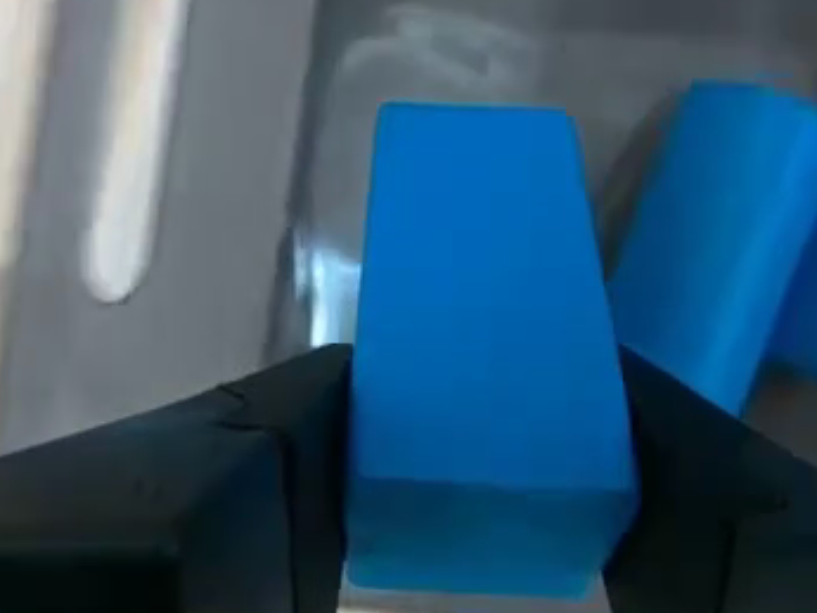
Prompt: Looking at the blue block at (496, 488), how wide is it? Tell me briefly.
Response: Width-wise, the blue block at (496, 488) comes in at 2.8 centimeters.

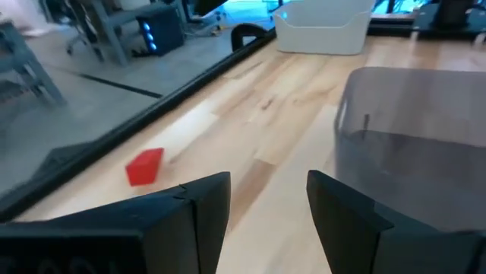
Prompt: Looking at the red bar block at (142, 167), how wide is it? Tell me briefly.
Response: Width-wise, the red bar block at (142, 167) comes in at 4.0 centimeters.

